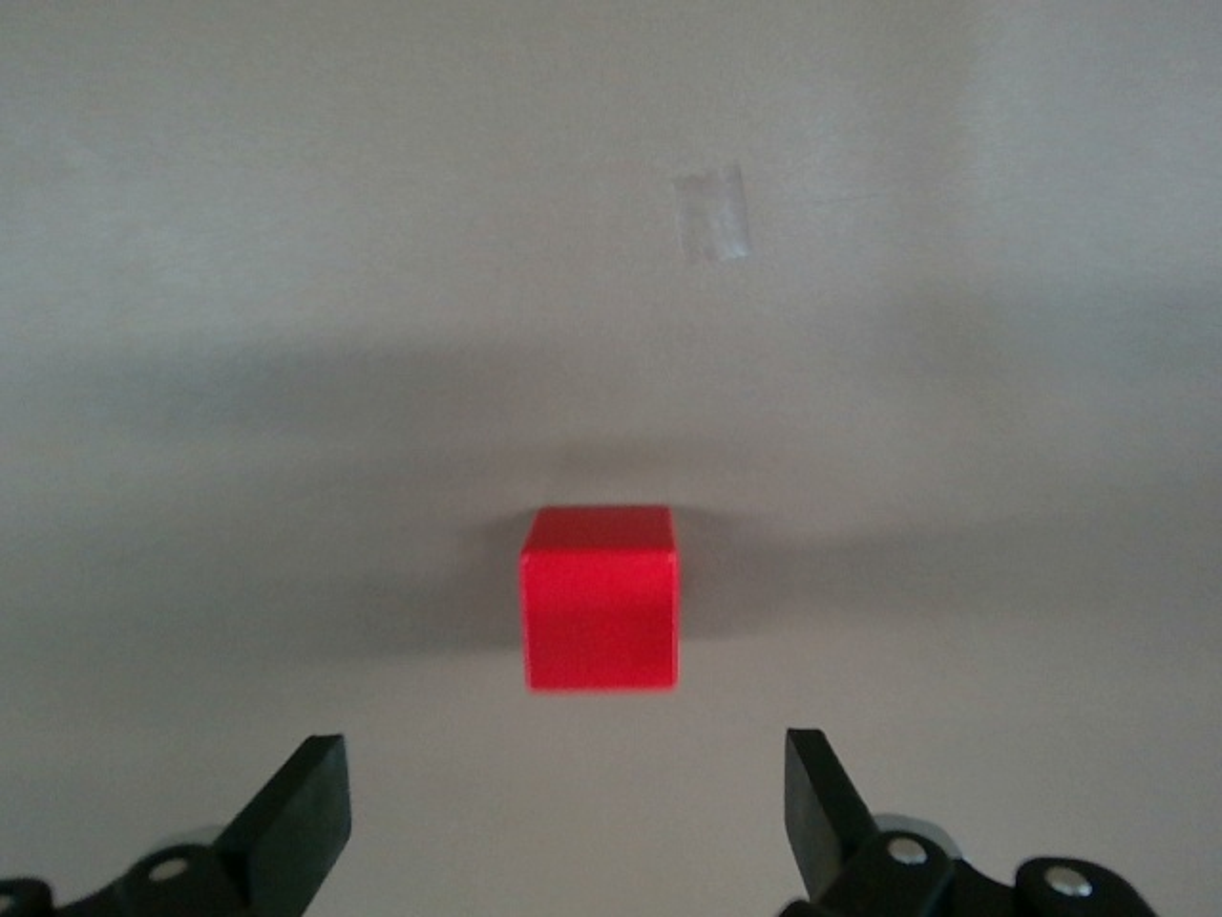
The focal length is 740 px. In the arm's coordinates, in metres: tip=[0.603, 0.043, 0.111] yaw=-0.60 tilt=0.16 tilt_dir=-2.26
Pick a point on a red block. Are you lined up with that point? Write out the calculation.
Red block: pixel (600, 564)
Going straight down, the gripper lands at: (588, 604)
Gap right in the image ≈ 0.004 m
Gap up in the image ≈ 0.014 m
Image right, in the arm's axes = (cos(yaw), sin(yaw)) = (cos(-0.60), sin(-0.60)) = (0.825, -0.565)
Image up, in the arm's axes = (-sin(yaw), cos(yaw)) = (0.565, 0.825)
Move = gap right * image right + gap up * image up = 0.004 * (0.825, -0.565) + 0.014 * (0.565, 0.825) = (0.011, 0.009) m
New position = tip + move = (0.603, 0.043) + (0.011, 0.009) = (0.614, 0.052) m
Length of the move = sqrt(0.011^2 + 0.009^2) = 0.014 m
Lined up (within 0.02 m)? 0.014 < 0.02, so yes
